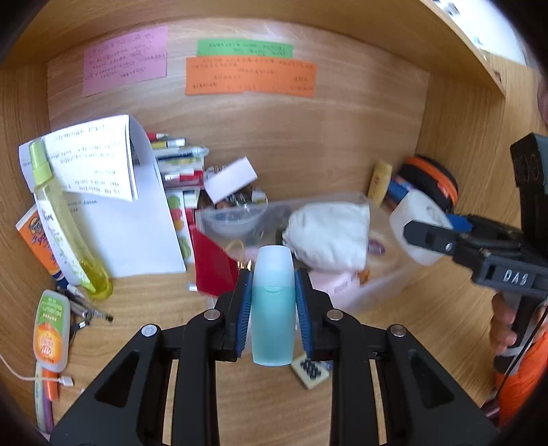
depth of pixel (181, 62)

About 8.4 in

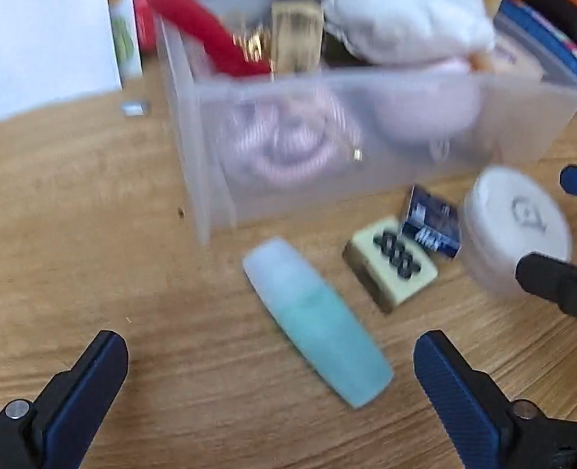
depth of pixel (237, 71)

About 4.8 in

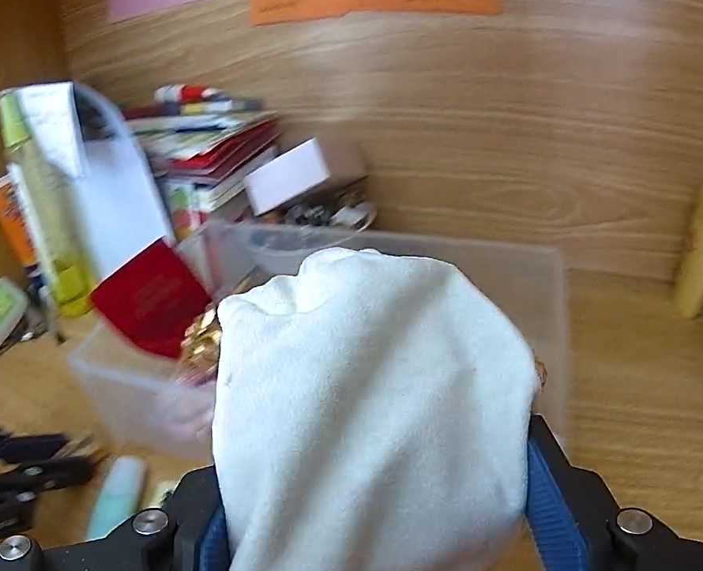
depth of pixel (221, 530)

About 3.0 in

